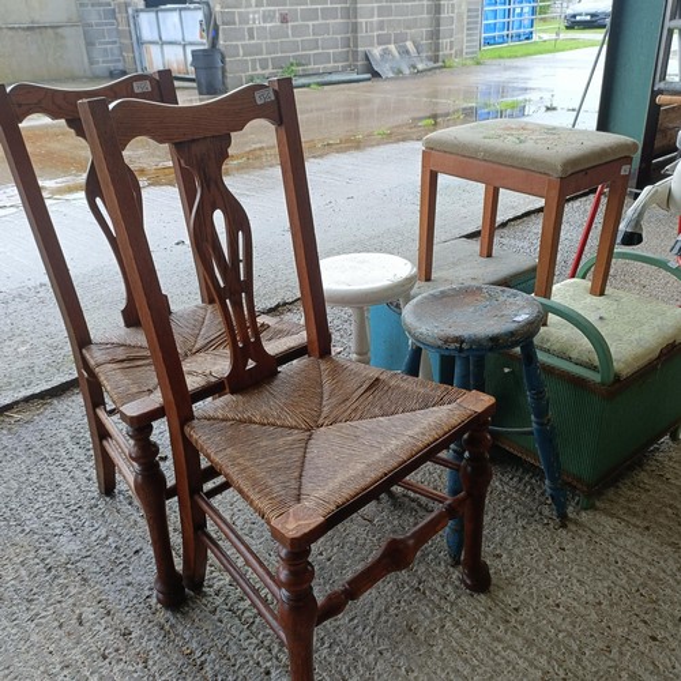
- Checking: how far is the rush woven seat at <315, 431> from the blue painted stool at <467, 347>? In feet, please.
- Roughly 1.1 feet.
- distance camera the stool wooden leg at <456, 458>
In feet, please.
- Maybe 6.5 feet.
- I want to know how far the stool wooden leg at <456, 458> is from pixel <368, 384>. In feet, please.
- approx 0.9 feet
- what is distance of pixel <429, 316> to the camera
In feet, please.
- The camera is 6.4 feet from pixel <429, 316>.
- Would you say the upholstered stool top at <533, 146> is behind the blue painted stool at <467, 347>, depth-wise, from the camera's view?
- yes
